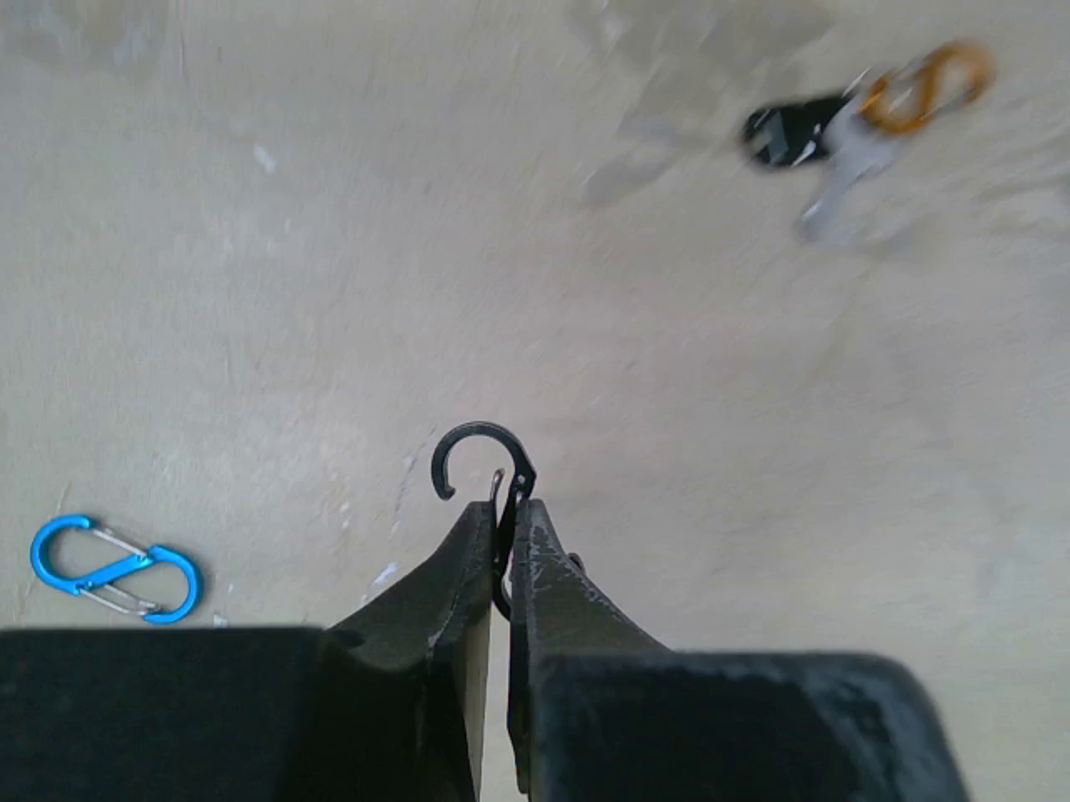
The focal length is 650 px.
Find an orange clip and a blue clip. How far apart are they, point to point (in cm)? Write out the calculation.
Orange clip: pixel (972, 54), depth ≈ 23.3 cm
Blue clip: pixel (94, 583), depth ≈ 19.8 cm
Difference across the image ≈ 34.5 cm
Depth difference = 23.3 - 19.8 = 3.5 cm
Distance = sqrt(difference across the image^2 + depth difference^2) = sqrt(34.5^2 + 3.5^2) = 34.7 cm
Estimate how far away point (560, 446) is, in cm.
21.5
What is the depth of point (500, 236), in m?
0.217
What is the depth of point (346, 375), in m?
0.210
